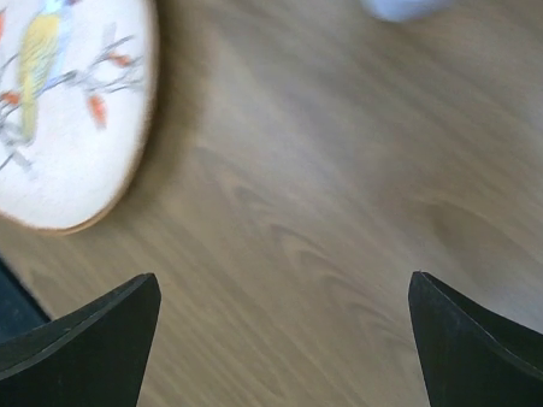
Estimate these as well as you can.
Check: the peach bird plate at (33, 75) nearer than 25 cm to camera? no
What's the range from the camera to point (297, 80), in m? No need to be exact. 0.25 m
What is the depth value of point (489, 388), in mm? 82 mm
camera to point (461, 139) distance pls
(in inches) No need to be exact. 8 in
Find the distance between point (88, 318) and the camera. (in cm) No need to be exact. 11 cm
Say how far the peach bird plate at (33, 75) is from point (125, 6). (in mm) 90 mm
